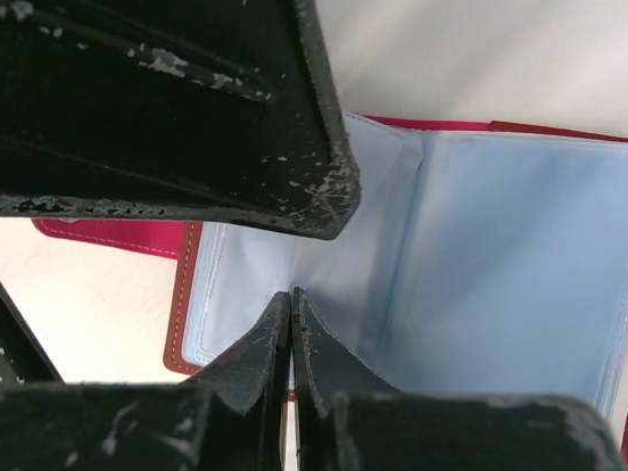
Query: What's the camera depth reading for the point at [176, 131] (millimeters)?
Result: 68
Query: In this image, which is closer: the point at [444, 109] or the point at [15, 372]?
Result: point at [444, 109]
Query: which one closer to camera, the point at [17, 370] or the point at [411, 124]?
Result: point at [411, 124]
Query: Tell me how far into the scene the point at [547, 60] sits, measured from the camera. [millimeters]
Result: 149
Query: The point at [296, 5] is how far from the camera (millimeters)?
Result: 61
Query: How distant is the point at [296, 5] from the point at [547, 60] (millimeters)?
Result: 122
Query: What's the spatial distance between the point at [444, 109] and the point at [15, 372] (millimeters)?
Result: 201
